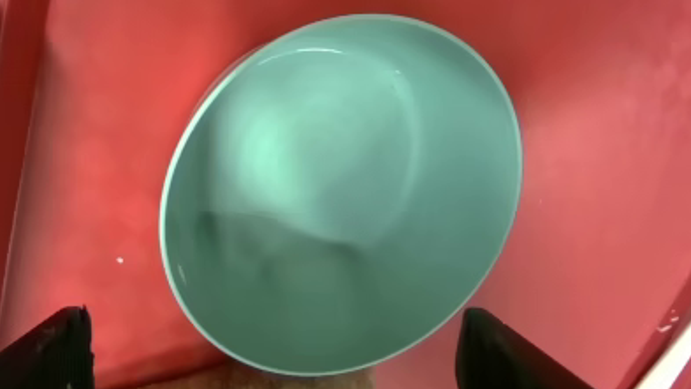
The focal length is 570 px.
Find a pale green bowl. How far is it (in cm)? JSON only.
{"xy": [341, 185], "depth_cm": 22.3}
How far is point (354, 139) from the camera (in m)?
0.218
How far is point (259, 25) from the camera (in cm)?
19.6
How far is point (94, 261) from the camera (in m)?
0.205
